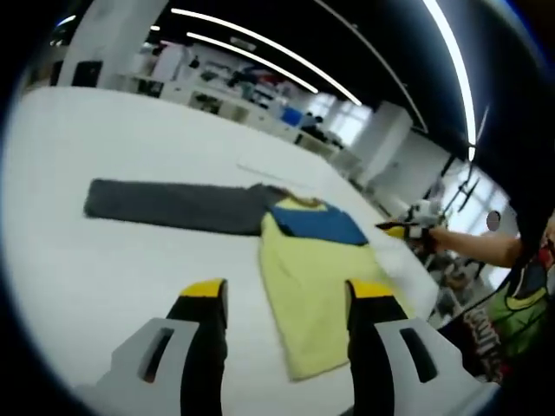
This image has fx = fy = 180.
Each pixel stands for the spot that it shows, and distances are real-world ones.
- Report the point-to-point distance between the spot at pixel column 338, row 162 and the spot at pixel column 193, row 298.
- approx. 282.4 cm
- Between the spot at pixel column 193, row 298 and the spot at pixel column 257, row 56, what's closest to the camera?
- the spot at pixel column 193, row 298
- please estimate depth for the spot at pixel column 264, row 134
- approx. 102.9 cm
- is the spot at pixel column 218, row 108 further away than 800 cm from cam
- no
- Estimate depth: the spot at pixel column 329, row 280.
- approx. 30.1 cm
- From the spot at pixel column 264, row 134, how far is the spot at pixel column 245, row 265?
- approx. 92.7 cm
